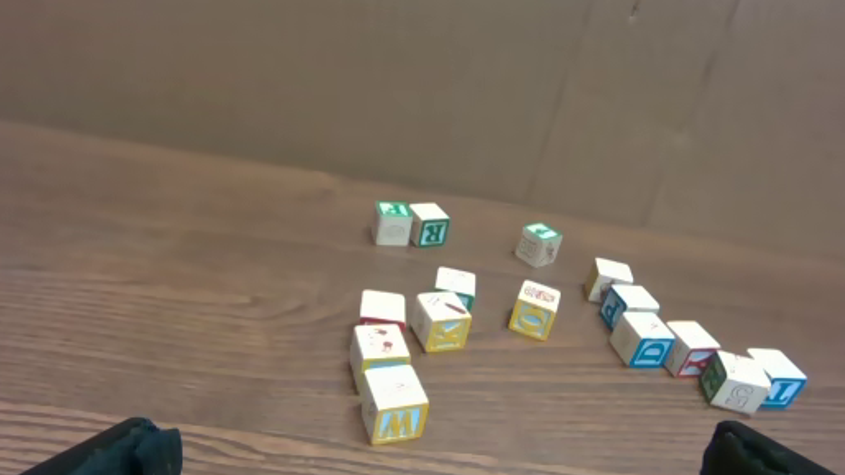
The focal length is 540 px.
> Check which is nearer my gripper tips — the pale wooden cube at pixel (395,405) or the blue-lettered cube at pixel (786,377).
the pale wooden cube
